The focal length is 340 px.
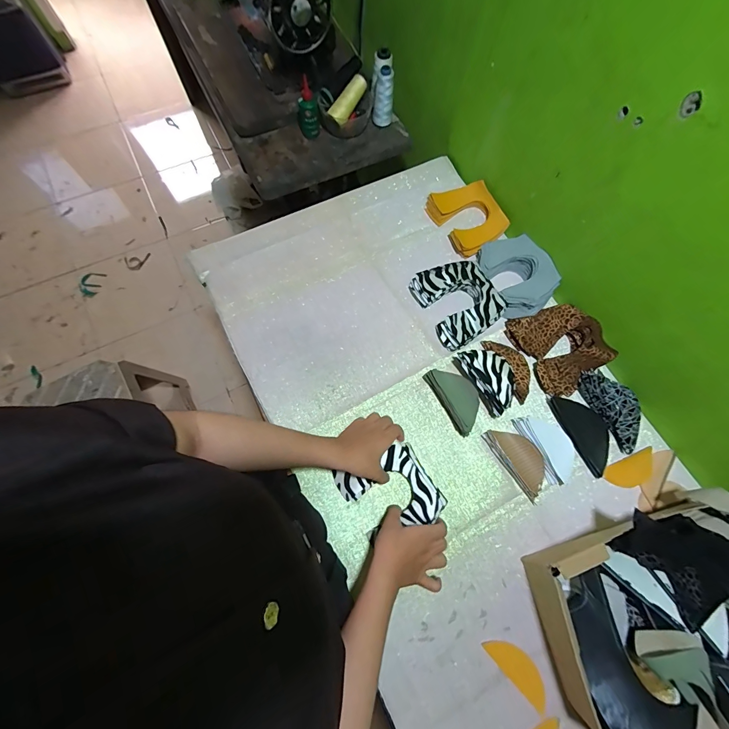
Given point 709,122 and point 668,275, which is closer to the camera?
point 709,122

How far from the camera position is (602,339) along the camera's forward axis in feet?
1.970

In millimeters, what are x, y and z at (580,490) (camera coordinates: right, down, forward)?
(360, 210, 565)

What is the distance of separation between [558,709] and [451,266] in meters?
0.700

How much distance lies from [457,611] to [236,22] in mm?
1372

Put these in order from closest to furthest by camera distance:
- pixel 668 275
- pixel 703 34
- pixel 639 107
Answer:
pixel 703 34, pixel 639 107, pixel 668 275

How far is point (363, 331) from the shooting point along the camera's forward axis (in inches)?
25.72

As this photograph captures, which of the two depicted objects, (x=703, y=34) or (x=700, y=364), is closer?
(x=703, y=34)

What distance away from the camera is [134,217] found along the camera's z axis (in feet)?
5.239

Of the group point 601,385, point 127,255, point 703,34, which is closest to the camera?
point 703,34

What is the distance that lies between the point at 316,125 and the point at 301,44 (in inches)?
5.75

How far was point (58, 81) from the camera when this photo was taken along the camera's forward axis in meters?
1.669

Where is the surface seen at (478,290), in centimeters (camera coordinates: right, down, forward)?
(22.1, -14.1, 65.5)

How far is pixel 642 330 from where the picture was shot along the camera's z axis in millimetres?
545

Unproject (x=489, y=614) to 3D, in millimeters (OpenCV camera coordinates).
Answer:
(188, 373, 509)

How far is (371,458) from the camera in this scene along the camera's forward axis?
509 mm

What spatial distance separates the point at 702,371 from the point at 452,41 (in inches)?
28.64

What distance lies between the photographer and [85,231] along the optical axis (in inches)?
59.80

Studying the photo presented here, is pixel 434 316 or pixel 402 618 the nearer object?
pixel 402 618

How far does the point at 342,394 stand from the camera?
609 millimetres

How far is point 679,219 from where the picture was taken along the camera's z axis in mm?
436

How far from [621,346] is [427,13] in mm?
744

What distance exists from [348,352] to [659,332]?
1.630 feet
